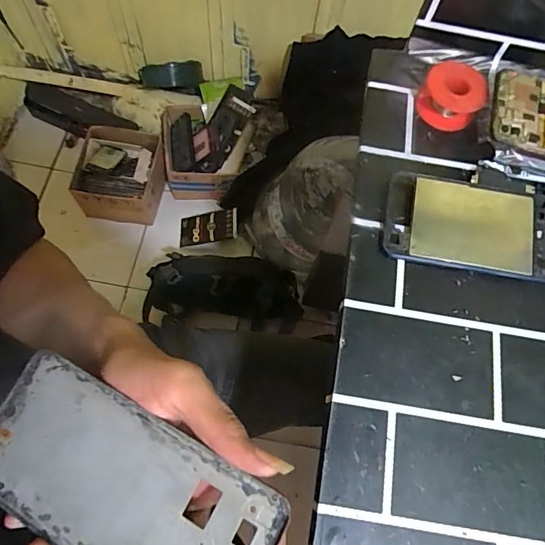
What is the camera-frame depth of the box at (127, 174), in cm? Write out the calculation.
Opposite edges: (117, 127), (117, 221)
Physical size across the line of sight: about 24.2 cm
Apparent size = 221 - 127 = 94 px
Focal length: about 450 px
Distance = focal length * physical size / apparent size = 450 * 24.2 / 94 = 115.9 cm
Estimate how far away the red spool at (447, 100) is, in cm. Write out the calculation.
Opposite edges: (416, 96), (488, 96)
Physical size across the line of sight: about 6.3 cm
Apparent size = 488 - 416 = 72 px
Distance = focal length * physical size / apparent size = 450 * 6.3 / 72 = 39.4 cm
